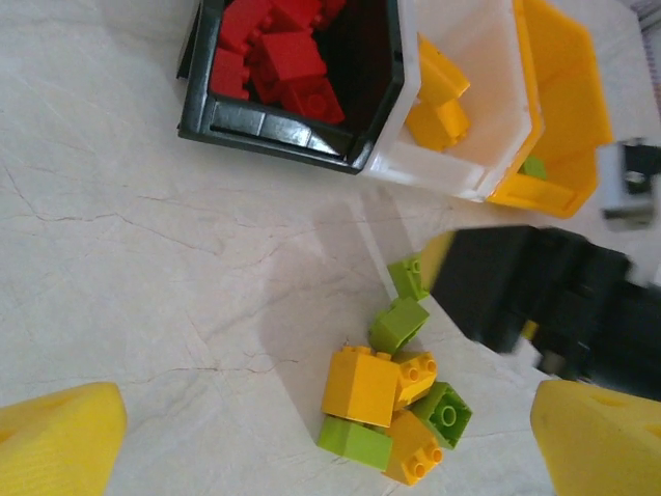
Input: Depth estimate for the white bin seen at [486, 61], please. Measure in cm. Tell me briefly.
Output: 33.7 centimeters, roughly.
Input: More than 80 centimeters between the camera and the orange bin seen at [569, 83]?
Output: No.
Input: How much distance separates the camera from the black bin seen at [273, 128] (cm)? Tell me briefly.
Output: Depth: 24.0 centimeters.
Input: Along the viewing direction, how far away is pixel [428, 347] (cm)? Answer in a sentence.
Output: It's about 31.2 centimeters away.
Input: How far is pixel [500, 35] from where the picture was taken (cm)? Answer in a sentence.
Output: It's about 32.7 centimeters away.
